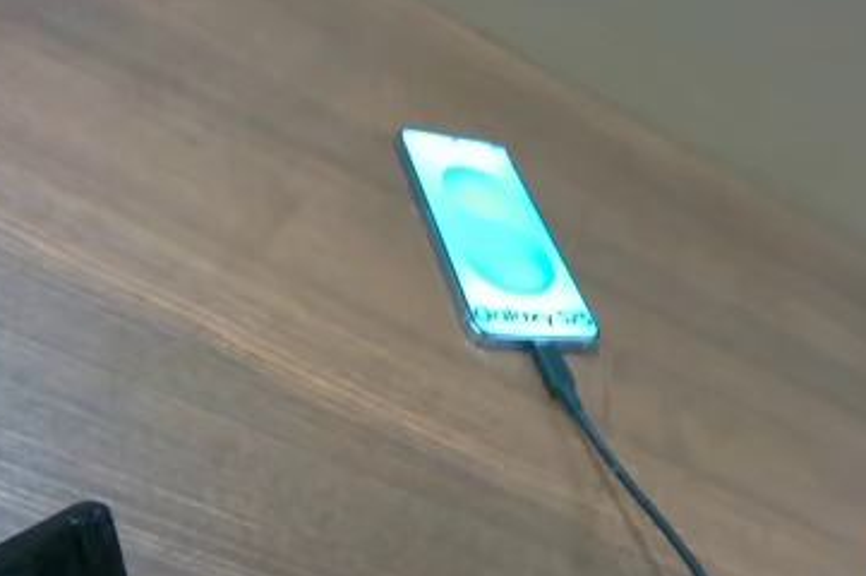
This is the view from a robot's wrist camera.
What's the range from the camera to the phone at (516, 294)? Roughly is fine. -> approx. 364 millimetres
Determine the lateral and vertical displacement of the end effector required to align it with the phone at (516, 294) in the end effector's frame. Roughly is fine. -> right by 5 millimetres, down by 98 millimetres
